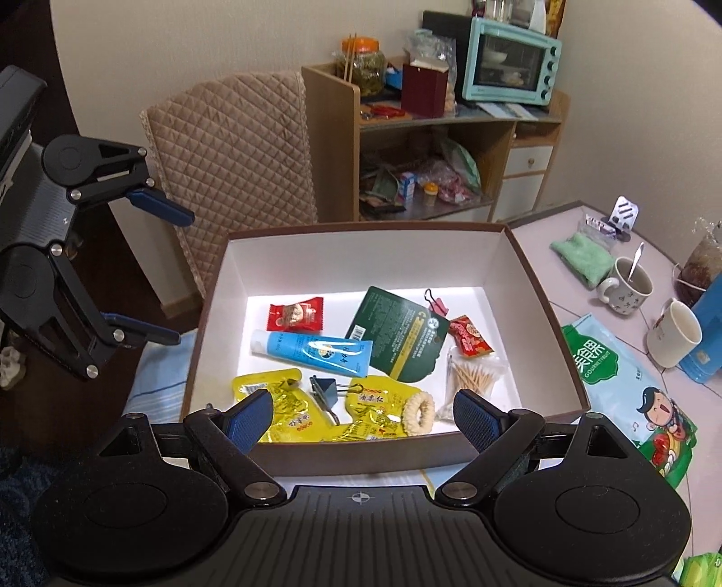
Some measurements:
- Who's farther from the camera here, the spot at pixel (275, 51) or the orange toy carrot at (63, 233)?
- can't see any orange toy carrot
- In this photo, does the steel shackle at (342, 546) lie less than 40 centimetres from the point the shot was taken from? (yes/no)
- can't see any steel shackle
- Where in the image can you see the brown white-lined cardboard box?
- (548, 325)
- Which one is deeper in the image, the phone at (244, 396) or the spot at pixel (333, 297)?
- not in the image
